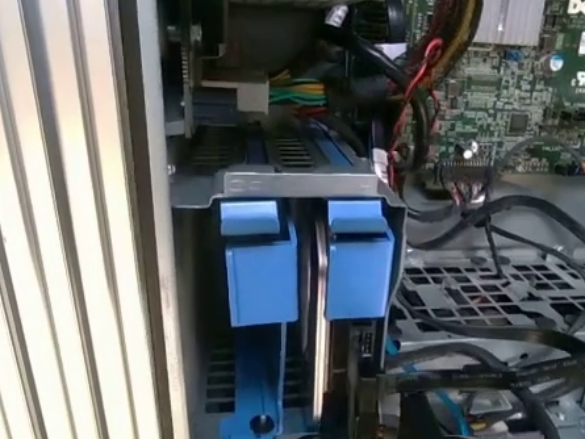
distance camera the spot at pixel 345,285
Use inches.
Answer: about 6.3 inches
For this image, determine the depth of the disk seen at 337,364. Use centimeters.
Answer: about 17.5 centimeters
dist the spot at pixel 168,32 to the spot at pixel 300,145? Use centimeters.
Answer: about 7.1 centimeters
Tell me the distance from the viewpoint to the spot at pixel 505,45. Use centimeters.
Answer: about 27.4 centimeters
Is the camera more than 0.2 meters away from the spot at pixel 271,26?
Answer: yes
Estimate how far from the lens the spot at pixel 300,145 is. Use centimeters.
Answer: about 20.2 centimeters
